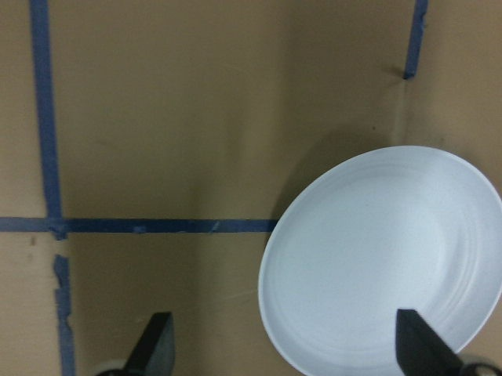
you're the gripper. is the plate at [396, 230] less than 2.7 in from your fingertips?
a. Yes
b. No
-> b
